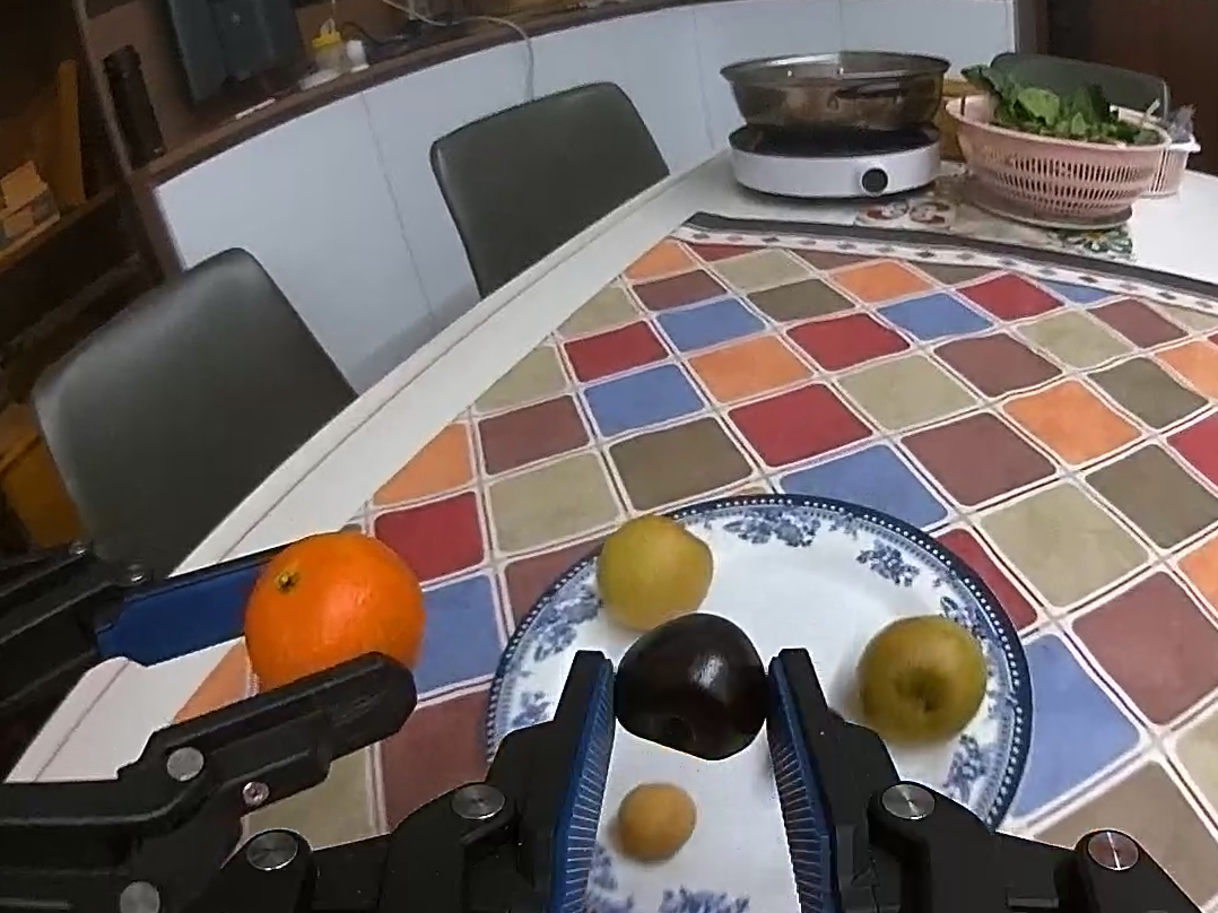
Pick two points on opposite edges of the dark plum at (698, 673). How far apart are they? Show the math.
Physical size ≈ 2.5 cm
Edges: (672, 750), (718, 617)
Size in the image = √((718 − 672)² + (750 − 617)²) = 141 px
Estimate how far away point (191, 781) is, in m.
0.080
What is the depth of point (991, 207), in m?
0.631
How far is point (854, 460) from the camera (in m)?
0.376
